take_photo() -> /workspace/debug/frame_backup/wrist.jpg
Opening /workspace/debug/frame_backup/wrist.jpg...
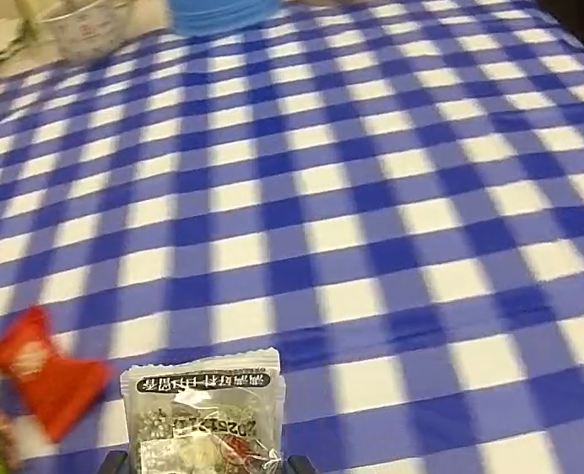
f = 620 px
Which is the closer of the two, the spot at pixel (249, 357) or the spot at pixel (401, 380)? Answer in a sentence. That's the spot at pixel (249, 357).
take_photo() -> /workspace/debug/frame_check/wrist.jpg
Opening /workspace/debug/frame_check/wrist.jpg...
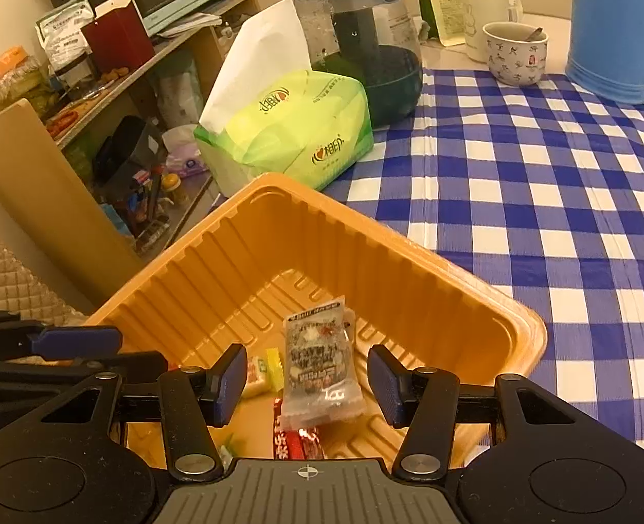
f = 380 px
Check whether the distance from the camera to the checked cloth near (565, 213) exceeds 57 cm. No.
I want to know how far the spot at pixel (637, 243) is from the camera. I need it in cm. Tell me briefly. About 23.4 cm from the camera.
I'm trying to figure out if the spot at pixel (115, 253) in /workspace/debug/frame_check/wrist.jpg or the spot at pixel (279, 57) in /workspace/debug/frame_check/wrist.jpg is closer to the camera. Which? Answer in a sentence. The closer one is the spot at pixel (279, 57) in /workspace/debug/frame_check/wrist.jpg.
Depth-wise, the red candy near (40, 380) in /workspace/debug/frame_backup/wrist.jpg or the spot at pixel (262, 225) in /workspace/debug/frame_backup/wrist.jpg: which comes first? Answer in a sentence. The red candy near (40, 380) in /workspace/debug/frame_backup/wrist.jpg is closer.
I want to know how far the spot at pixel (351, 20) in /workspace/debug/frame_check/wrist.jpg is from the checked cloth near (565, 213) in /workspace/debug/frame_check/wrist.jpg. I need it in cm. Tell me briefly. Estimated: 25.1 cm.
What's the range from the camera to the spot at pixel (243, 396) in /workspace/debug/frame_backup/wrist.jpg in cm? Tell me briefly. Looks like 14.2 cm.
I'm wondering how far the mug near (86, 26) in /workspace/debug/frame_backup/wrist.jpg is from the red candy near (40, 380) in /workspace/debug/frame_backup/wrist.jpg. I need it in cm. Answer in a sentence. I get 46.2 cm.
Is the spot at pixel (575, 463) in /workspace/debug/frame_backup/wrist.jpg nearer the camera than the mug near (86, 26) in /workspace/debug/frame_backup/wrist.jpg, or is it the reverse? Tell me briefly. The spot at pixel (575, 463) in /workspace/debug/frame_backup/wrist.jpg.
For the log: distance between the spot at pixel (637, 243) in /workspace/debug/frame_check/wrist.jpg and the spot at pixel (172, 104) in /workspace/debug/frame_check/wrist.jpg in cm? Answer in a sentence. I'd say 113.0 cm.
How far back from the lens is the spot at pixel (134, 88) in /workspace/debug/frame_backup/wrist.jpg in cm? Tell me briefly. 56.3 cm, roughly.
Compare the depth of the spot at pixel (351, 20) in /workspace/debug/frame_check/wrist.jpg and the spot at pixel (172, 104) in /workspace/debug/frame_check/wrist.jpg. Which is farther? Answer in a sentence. The spot at pixel (172, 104) in /workspace/debug/frame_check/wrist.jpg is the farther one.
